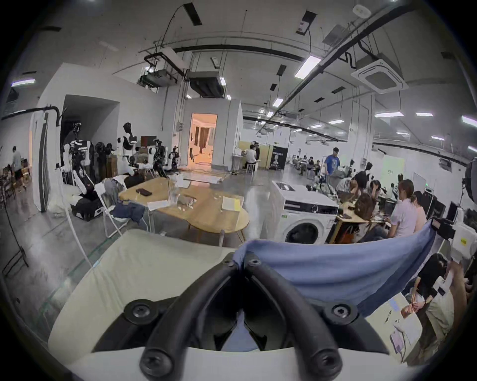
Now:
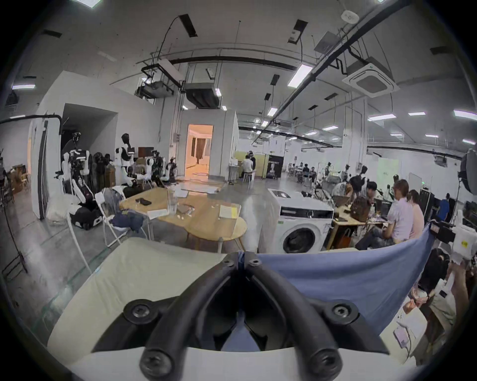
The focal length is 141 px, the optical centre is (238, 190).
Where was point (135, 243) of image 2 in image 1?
[136, 235]
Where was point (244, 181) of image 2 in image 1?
[248, 172]
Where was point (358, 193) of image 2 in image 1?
[363, 190]
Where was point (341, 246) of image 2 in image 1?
[343, 242]
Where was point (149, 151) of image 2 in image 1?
[152, 140]
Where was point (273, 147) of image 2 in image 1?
[277, 138]
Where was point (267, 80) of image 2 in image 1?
[274, 70]
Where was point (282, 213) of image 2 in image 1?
[286, 206]
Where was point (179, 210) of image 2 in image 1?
[181, 201]
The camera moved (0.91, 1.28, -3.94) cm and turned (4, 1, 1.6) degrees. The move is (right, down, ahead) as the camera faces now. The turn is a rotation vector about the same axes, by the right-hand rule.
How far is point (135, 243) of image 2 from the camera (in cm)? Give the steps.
In image 1: (136, 235)
Lens distortion: too large to triangulate
Depth by eye ≈ 77.7 cm
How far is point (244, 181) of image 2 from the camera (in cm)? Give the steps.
In image 1: (248, 172)
Lens distortion: small
Corrected for the turn = (248, 172) rotated by (-4, -1, -1.6) degrees = (245, 182)
Shift in x = 245 - 244 = 1 px, too small to triangulate
Depth by eye ≈ 627.3 cm
